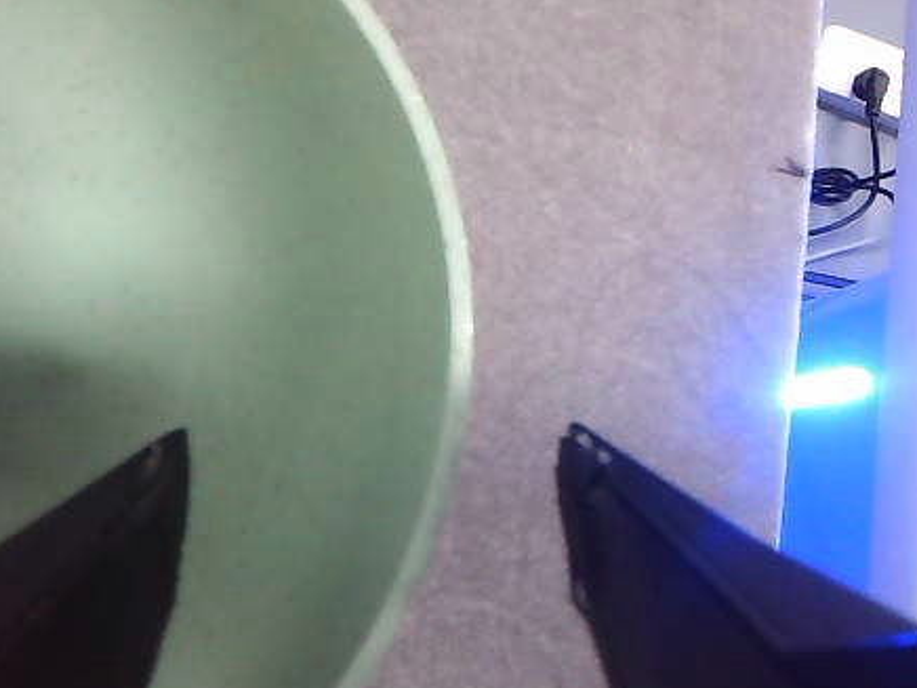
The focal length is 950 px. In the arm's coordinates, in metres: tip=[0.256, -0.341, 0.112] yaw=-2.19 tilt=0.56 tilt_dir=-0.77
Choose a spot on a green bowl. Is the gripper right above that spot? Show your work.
Green bowl: at (72, 175)
Going straight down, the gripper lands at: (370, 459)
Offset right in the image ≈ -0.058 m
Offset up in the image ≈ 0.058 m
Image right, in the arm's axes = (cos(yaw), sin(yaw)) = (cos(-2.19), sin(-2.19)) = (-0.580, -0.814)
Image up, in the arm's axes = (-sin(yaw), cos(yaw)) = (0.814, -0.580)
Move = offset right × image right + offset up × image up = -0.058 × (-0.580, -0.814) + 0.058 × (0.814, -0.580) = (0.081, 0.014) m
New position = tip + move = (0.256, -0.341) + (0.081, 0.014) = (0.337, -0.327) m
Distance to move = √(0.081² + 0.014²) = 0.082 m
Lined up (within 0.02 m)? 0.082 ≥ 0.02, so no
